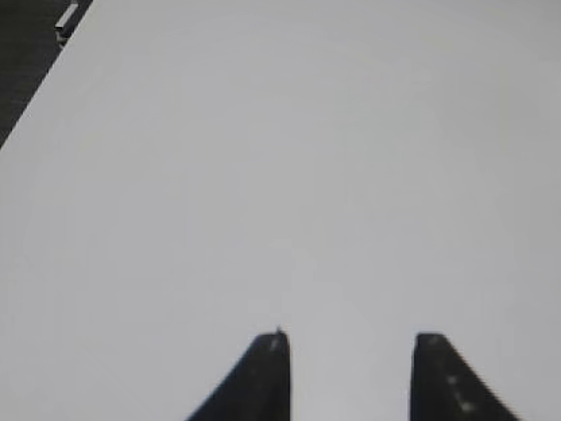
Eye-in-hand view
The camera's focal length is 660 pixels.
Q1. What is the distance between the camera and pixel (159, 406) in cm? Answer in JSON.
A1. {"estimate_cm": 36.9}

Q2. Could you estimate how far pixel (360, 290) is from the camera in cm? Answer in JSON.
A2. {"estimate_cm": 40.1}

Q3. camera to pixel (119, 317) distance pls
I need it in cm. Answer in JSON.
A3. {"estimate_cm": 40.9}

Q4. Which is farther out, pixel (441, 336) or pixel (258, 186)? Answer in JSON.
A4. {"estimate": "pixel (258, 186)"}

Q5. Camera-wise, pixel (227, 420) or pixel (331, 301), which is closer? Answer in JSON.
A5. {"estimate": "pixel (227, 420)"}

